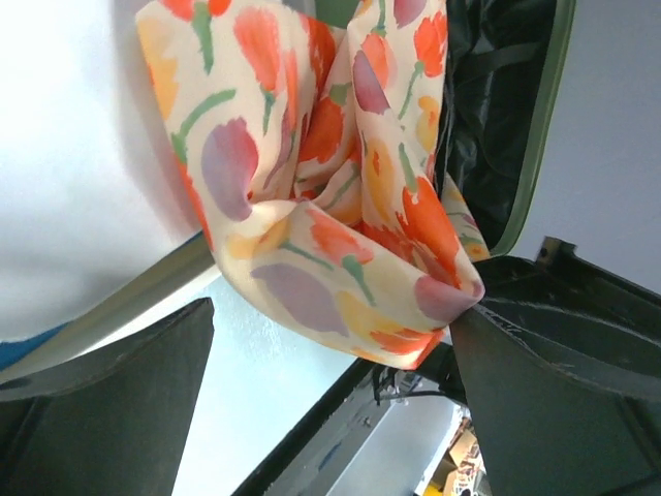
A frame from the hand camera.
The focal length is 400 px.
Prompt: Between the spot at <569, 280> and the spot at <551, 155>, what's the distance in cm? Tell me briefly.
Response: Roughly 55.9cm.

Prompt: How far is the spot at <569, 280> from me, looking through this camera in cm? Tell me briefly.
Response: That's 22.6cm.

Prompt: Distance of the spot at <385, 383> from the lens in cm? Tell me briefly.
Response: 58.9cm or so.

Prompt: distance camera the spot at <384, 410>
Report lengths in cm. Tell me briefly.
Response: Roughly 62.7cm.

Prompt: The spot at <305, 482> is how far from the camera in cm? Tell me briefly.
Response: 48.0cm.

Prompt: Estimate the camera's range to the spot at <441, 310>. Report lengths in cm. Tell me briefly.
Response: Maybe 13.5cm.

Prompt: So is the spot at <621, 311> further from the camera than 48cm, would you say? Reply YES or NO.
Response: NO

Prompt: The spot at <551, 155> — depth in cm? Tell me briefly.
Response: The spot at <551, 155> sits about 69.4cm away.

